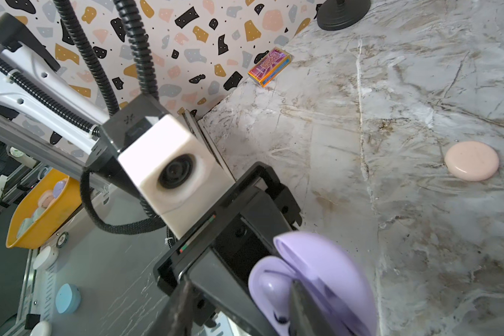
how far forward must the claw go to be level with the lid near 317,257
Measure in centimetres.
1.0 centimetres
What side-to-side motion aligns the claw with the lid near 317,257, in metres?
Right 0.032 metres
